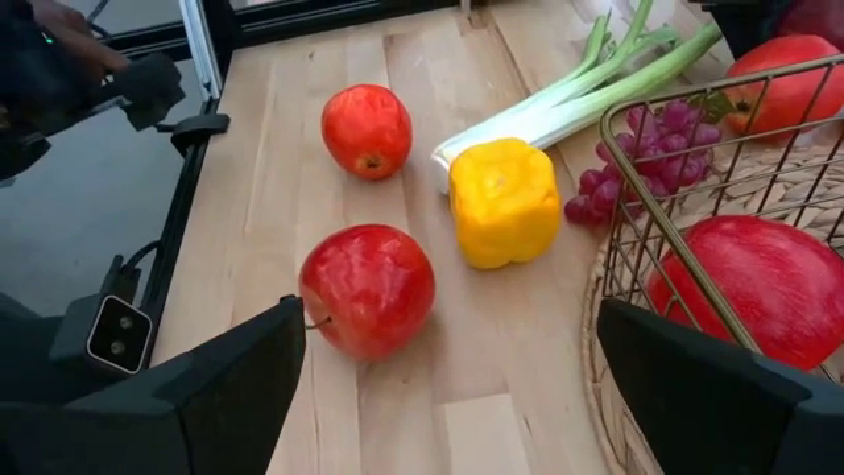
**Question:** With pixel x growing to the right, is the x of the red apple at (367, 272) minus the x of the yellow pepper at (503, 191) positive or negative?
**Answer:** negative

**Question:** To pass between the yellow pepper at (503, 191) and the red apple at (367, 272) without going around either, which side of the red apple at (367, 272) should the fingers skim past, right or left?
**Answer:** right

